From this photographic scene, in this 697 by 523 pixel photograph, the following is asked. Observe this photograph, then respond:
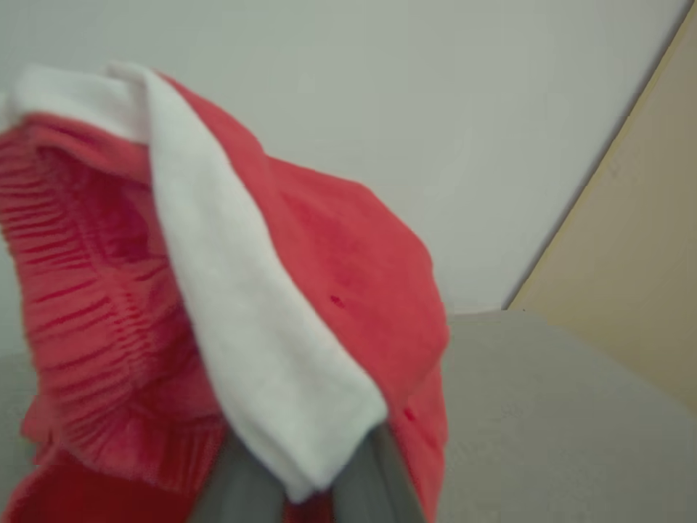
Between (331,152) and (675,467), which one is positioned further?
(331,152)

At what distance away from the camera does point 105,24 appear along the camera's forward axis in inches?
14.50

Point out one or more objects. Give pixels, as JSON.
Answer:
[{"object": "soft bright-red fabric clothing", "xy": [344, 248]}]

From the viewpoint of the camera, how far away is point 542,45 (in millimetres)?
649

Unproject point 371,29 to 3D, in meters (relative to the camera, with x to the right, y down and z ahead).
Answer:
(0.029, -0.319, 0.512)

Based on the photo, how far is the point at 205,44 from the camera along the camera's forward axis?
1.395ft

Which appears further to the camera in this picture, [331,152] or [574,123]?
[574,123]

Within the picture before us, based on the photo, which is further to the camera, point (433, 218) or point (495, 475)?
point (433, 218)

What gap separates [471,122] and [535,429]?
0.509 m

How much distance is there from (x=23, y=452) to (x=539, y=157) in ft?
2.968

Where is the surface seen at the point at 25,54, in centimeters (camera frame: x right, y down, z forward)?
(-33.8, -22.0, 34.3)

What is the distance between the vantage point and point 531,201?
82.1cm

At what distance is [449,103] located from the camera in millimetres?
626

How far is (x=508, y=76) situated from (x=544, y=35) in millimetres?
83

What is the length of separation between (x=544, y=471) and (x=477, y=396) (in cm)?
9.6

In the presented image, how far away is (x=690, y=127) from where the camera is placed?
697 millimetres

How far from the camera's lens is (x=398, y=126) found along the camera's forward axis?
601 mm

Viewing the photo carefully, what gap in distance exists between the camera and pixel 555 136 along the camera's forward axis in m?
0.760
